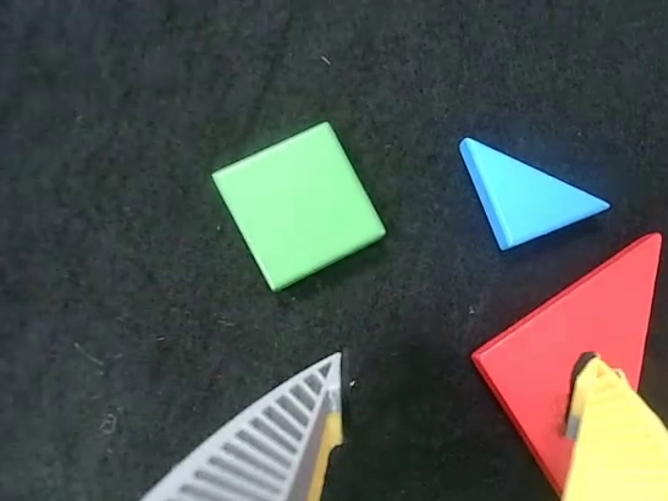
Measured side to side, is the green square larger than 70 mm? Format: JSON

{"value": false}

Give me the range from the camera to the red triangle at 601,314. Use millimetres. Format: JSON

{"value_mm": 158}

